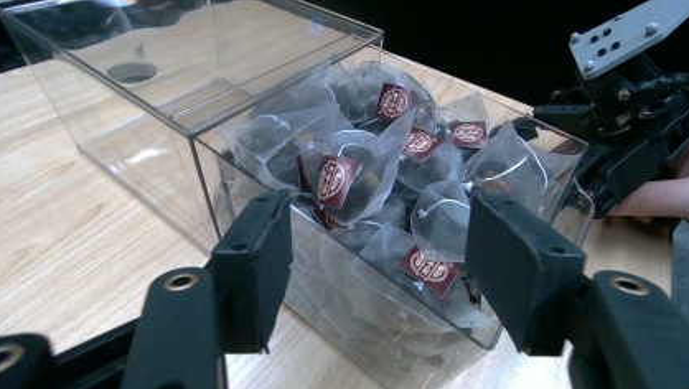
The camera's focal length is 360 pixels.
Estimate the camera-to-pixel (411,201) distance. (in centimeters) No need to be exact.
roughly 17 centimeters
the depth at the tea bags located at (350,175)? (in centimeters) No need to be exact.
roughly 14 centimeters
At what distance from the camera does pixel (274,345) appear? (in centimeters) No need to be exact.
roughly 20 centimeters
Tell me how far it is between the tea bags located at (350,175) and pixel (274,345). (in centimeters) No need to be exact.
roughly 12 centimeters
